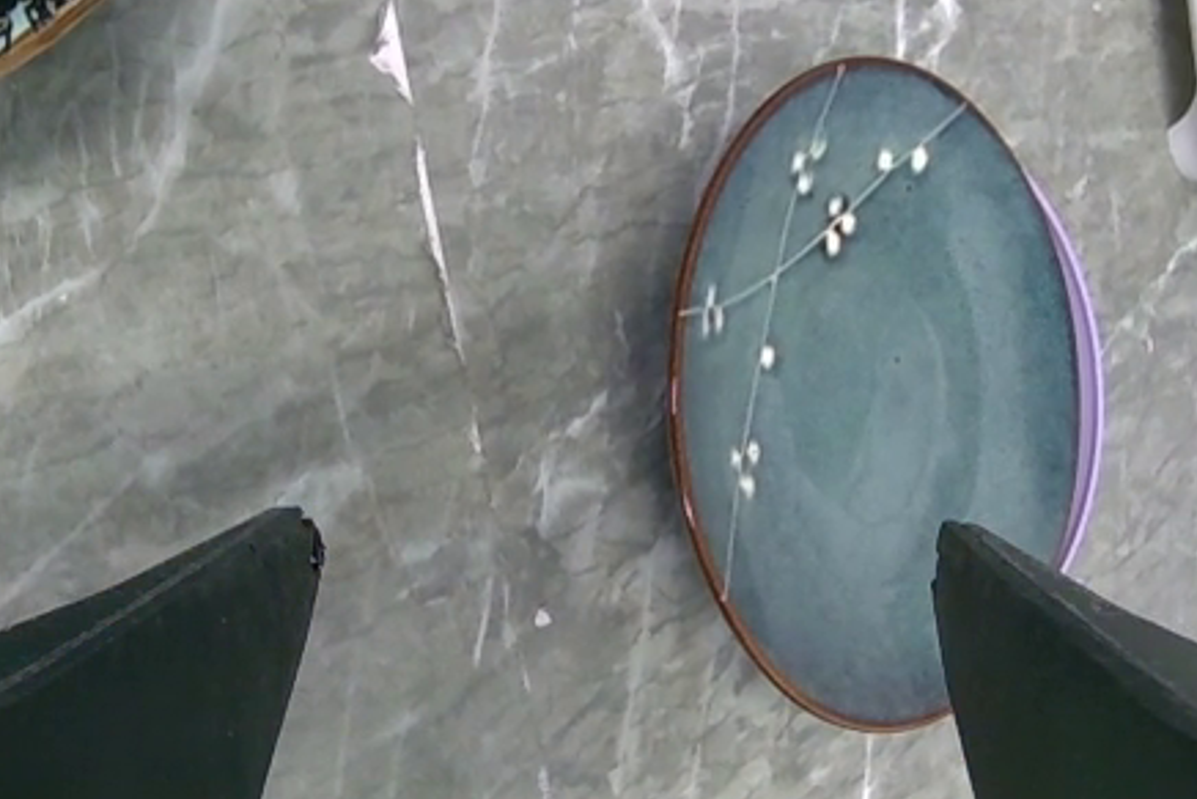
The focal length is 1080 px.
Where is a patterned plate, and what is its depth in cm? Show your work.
Location: (885, 350)
Edge pixels: (885, 61), (885, 728)
Size in pixels = 728 - 61 = 667 px
Real size ≈ 20.8 cm
Distance = focal length · real size / size in pixels = 1080 · 20.8 / 667 = 33.7 cm
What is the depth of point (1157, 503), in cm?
49.4
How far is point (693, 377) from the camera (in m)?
0.29
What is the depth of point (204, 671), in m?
0.11
